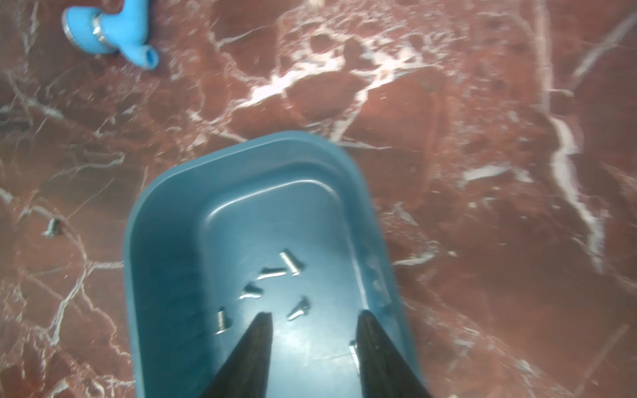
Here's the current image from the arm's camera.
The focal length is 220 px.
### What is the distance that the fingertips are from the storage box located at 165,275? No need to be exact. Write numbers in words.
thirteen centimetres

